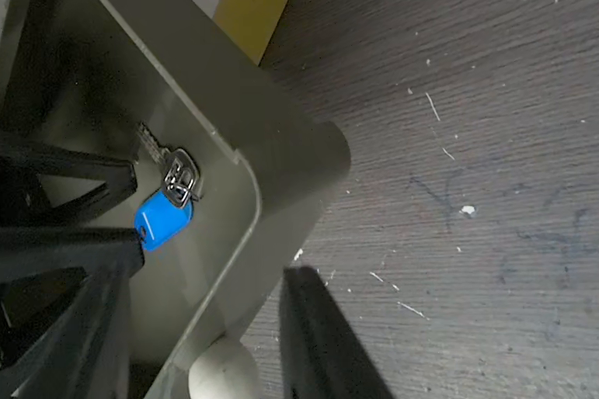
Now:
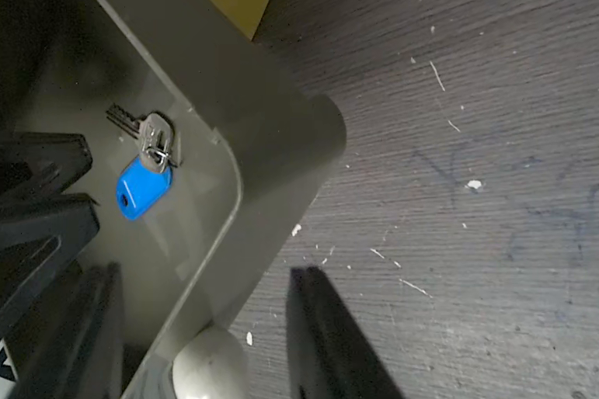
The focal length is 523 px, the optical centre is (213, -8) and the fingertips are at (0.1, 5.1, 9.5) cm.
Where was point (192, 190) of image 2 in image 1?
[205, 210]
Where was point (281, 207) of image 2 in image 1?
[289, 227]
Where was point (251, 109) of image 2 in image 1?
[266, 133]
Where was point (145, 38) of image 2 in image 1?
[168, 64]
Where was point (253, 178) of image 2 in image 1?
[270, 194]
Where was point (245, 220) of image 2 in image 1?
[261, 234]
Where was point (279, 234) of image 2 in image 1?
[285, 255]
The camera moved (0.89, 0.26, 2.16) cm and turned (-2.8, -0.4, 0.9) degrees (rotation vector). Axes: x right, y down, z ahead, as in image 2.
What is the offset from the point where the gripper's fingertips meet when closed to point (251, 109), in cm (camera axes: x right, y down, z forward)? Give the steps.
Same point in image 1: (266, 133)
Lens distortion: small
Corrected for the turn = (266, 133) rotated by (2.8, 0.4, -0.9) degrees = (271, 105)
Disparity in x = 271 - 251 = 20 px
Pixels from centre = 271 - 213 = 58 px
Depth = (focal length · move right - pixels from centre · move ahead) / disparity = (523 · 0.89 - 58 · 2.16) / 20 = (465.47 - 125.28) / 20 = 340.19 / 20 = 17.0 cm
Right of the camera ≈ 1.2 cm
Down from the camera ≈ 3.6 cm
Offset = (right, down, depth) - fingertips = (1.2, 3.6, 17.0) - (0.1, 5.1, 9.5) = (1.1, -1.5, 7.5) cm
Would the fingertips close on that exact spot? no
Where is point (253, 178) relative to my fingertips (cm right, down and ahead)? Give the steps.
Same point in image 1: (270, 194)
Lens distortion: small
Corrected for the turn = (270, 194) rotated by (2.8, 0.4, -0.9) degrees = (276, 164)
Disparity in x = 276 - 253 = 23 px
Pixels from centre = 276 - 213 = 63 px
Depth = (focal length · move right - pixels from centre · move ahead) / disparity = (523 · 0.89 - 63 · 2.16) / 23 = (465.47 - 136.08) / 23 = 329.39 / 23 = 14.3 cm
Right of the camera ≈ 1.1 cm
Down from the camera ≈ 4.7 cm
Offset = (right, down, depth) - fingertips = (1.1, 4.7, 14.3) - (0.1, 5.1, 9.5) = (1.0, -0.4, 4.8) cm
Would the fingertips close on that exact spot? no
